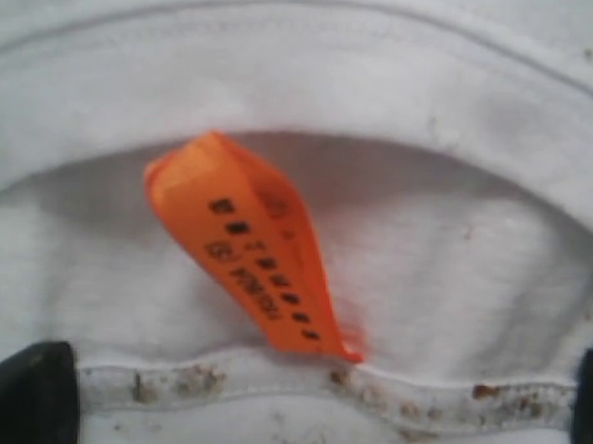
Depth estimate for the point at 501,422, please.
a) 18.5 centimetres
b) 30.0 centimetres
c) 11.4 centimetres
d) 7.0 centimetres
c

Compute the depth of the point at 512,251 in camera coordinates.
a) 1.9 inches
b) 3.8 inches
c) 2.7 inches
b

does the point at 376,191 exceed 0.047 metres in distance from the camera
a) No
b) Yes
b

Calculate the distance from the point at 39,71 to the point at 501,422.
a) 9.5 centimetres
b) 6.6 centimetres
a

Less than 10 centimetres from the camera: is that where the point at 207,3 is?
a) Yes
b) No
a

